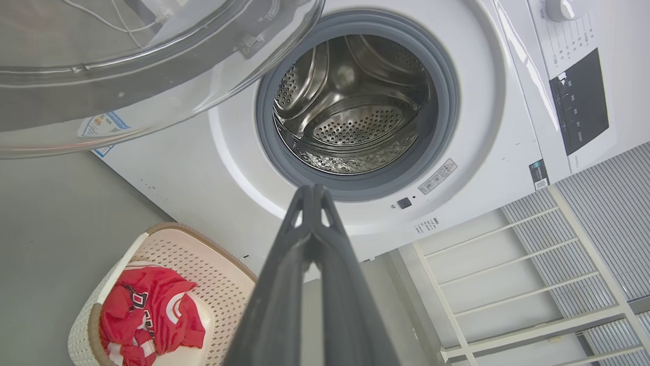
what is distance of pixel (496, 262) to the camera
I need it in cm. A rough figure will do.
170 cm
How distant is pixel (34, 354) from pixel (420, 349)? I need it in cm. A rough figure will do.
184 cm
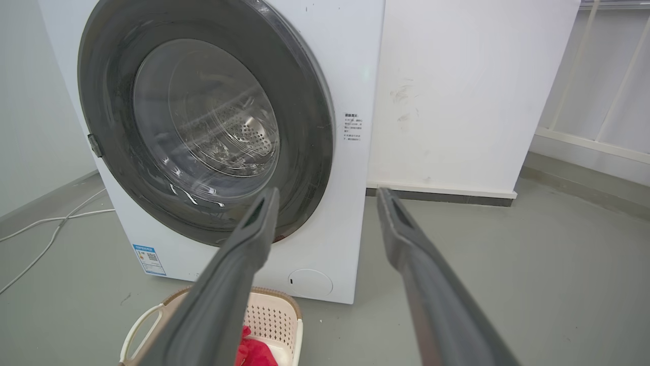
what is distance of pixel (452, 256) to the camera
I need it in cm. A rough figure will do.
84 cm
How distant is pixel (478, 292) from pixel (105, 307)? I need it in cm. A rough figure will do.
103 cm
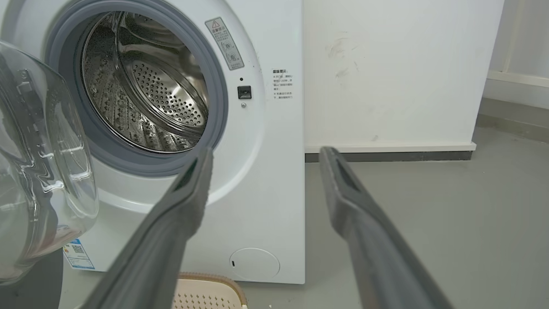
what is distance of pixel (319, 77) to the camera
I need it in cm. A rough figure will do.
99 cm
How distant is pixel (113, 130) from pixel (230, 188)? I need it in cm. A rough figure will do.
31 cm
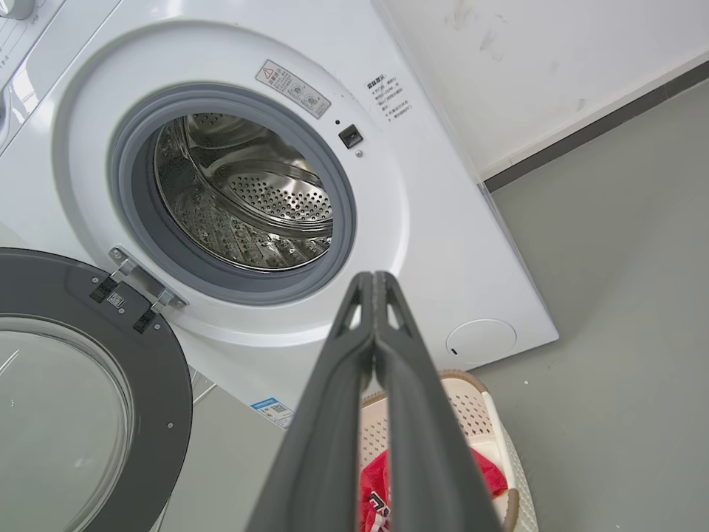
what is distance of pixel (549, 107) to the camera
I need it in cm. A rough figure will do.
91 cm
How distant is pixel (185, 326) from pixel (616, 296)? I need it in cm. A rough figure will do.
75 cm
